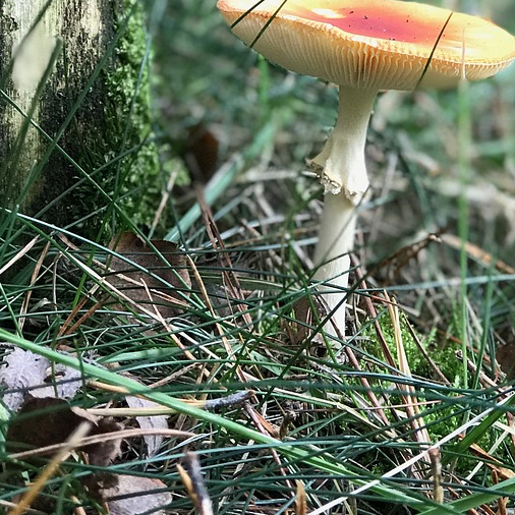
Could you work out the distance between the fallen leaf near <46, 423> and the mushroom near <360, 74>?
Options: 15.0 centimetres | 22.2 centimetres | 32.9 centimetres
15.0 centimetres
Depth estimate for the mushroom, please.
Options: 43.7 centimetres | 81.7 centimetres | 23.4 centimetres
43.7 centimetres
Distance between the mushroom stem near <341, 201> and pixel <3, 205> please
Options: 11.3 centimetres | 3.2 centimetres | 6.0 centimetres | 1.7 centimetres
11.3 centimetres
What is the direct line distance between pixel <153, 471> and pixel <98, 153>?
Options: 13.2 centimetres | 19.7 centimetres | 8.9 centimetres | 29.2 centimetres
13.2 centimetres
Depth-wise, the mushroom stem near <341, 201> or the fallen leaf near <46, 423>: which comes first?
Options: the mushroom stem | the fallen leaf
the fallen leaf
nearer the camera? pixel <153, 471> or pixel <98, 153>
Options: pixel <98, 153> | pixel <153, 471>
pixel <153, 471>
